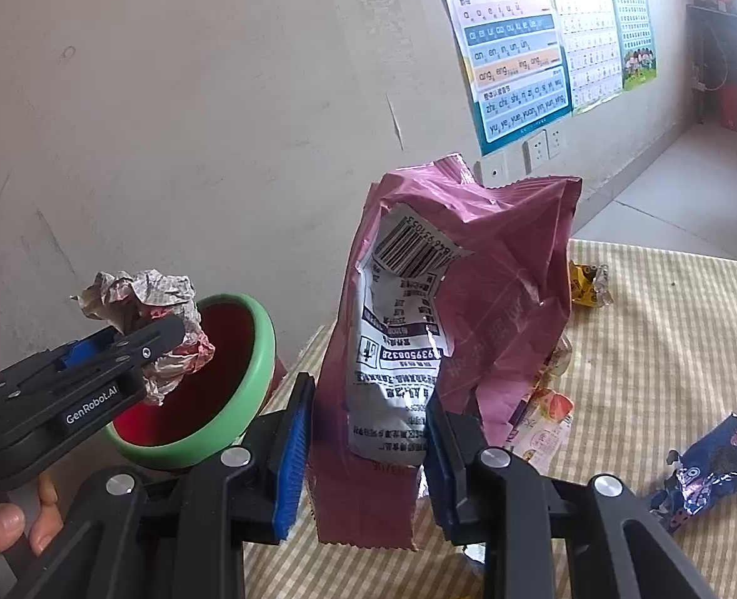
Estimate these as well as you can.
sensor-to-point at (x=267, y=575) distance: 9.0 inches
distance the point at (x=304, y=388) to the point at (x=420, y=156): 26.6 inches
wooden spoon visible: no
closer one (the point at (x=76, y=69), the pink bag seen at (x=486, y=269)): the pink bag seen at (x=486, y=269)
